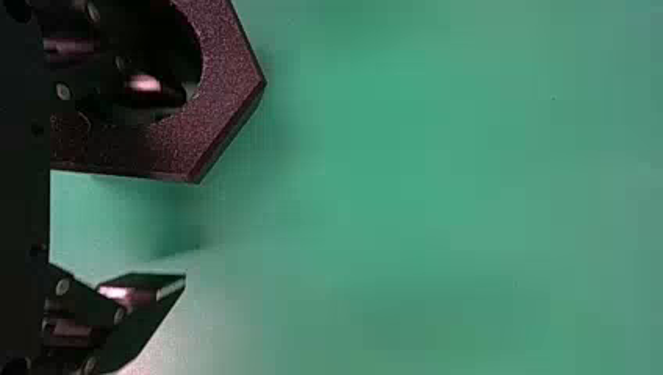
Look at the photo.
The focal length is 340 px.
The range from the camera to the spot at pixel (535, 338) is 0.24 metres.
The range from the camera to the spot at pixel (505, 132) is 0.24 metres.
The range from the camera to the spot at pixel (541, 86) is 0.25 metres.
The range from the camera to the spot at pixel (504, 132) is 0.24 metres.
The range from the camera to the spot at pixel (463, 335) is 0.23 metres.
